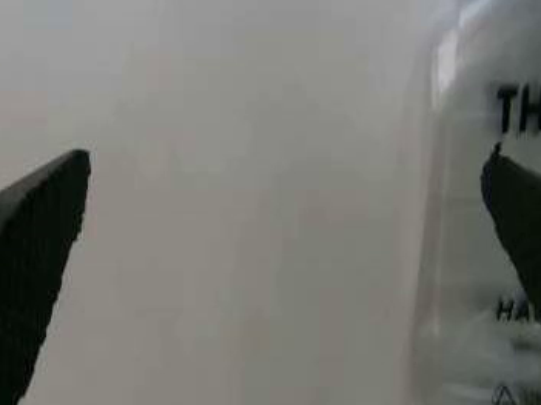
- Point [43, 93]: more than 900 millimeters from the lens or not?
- No.
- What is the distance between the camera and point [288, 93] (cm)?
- About 48.0 centimeters.
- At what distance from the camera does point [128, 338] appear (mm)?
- About 554 millimeters.
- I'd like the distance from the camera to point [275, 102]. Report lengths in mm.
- About 482 millimeters.
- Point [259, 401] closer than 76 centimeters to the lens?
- Yes.
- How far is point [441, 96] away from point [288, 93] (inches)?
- About 5.4 inches.
